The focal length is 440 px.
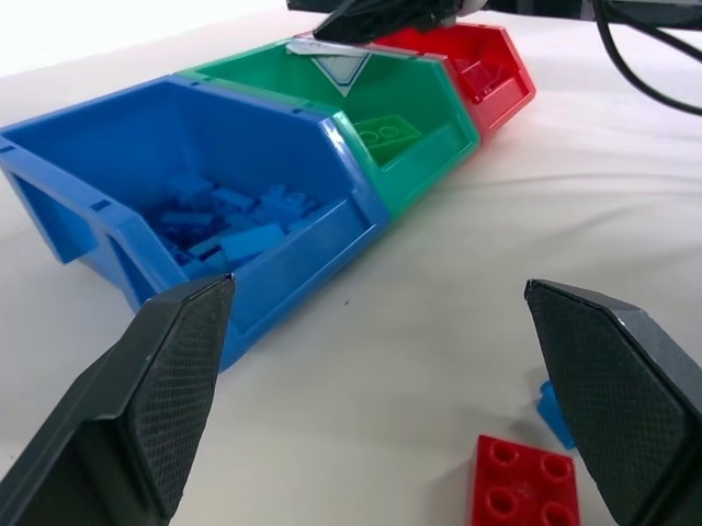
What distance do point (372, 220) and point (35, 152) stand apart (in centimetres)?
18.2

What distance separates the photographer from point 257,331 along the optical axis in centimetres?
17.5

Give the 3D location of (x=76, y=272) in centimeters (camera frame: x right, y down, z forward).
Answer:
(-16.3, 0.5, 25.5)

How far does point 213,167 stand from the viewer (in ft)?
0.952

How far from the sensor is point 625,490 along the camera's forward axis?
6.8 centimetres

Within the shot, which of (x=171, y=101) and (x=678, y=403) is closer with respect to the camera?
(x=678, y=403)

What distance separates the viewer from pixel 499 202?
0.298 meters

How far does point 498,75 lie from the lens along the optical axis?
1.228ft

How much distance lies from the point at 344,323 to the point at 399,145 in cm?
12.2

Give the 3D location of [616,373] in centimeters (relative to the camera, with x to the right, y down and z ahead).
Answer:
(4.4, 1.8, 7.1)

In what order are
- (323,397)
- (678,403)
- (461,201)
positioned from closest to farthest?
(678,403)
(323,397)
(461,201)

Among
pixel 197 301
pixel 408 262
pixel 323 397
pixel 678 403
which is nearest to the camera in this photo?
pixel 678 403

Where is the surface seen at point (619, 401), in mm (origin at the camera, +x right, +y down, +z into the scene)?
(44, 23, 70)

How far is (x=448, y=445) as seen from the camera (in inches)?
6.51

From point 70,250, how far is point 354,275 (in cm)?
16.0

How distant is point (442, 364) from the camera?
0.195 m

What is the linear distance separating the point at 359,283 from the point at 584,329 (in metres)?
0.163

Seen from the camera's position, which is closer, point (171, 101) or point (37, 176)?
point (37, 176)

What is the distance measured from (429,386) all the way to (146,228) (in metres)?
0.131

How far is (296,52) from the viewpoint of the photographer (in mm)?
335

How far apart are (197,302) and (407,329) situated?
14.4 centimetres

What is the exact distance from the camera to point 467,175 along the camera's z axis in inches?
12.80

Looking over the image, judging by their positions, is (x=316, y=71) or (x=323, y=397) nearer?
(x=323, y=397)
